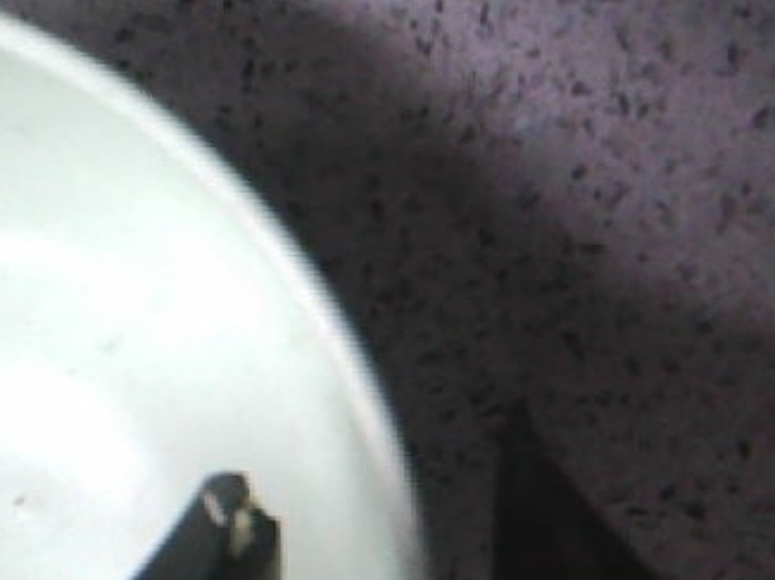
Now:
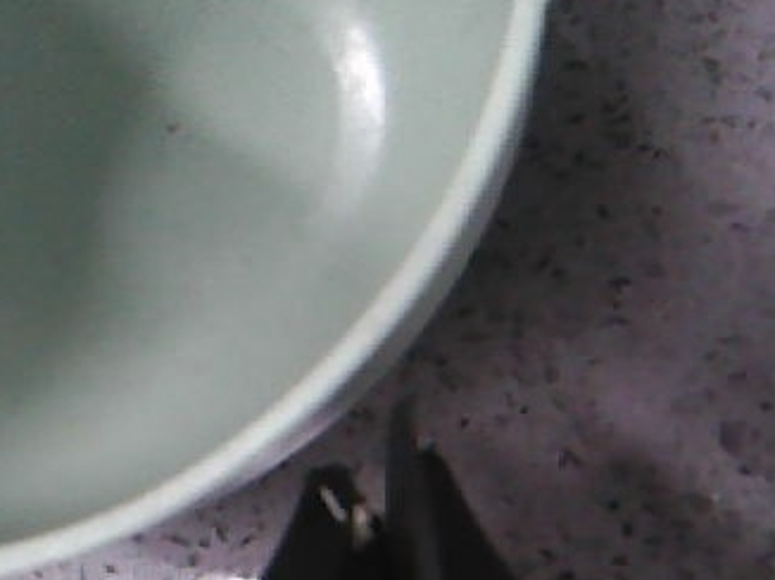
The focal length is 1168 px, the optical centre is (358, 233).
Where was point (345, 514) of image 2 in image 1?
on the gripper
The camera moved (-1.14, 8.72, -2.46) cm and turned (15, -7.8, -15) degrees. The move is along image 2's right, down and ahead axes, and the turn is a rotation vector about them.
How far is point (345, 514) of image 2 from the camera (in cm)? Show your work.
Match in image 1: it moves with the camera, so can't triangulate
Depth by eye ~ 10.0 cm
